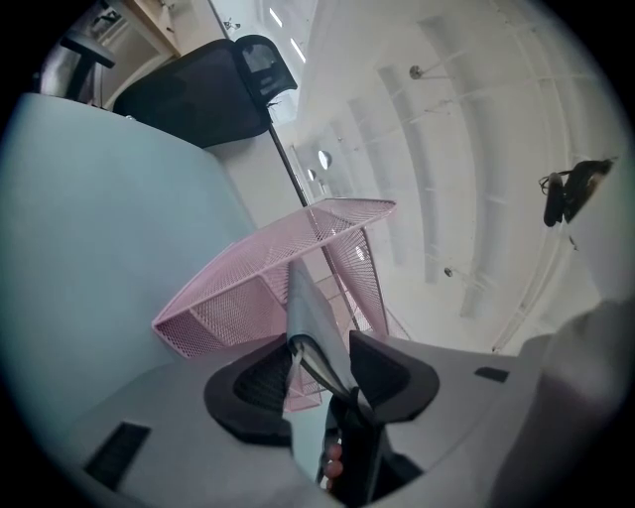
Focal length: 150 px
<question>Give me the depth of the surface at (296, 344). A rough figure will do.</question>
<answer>80 mm</answer>
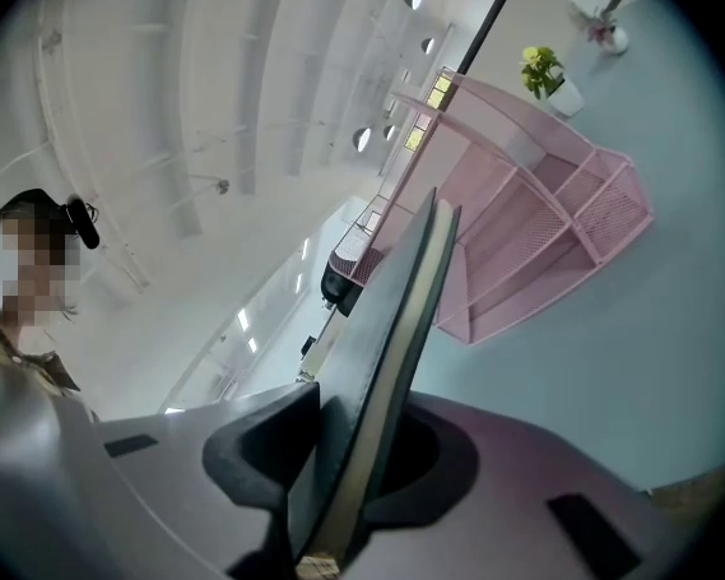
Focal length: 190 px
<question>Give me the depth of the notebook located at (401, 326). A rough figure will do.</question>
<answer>77 mm</answer>
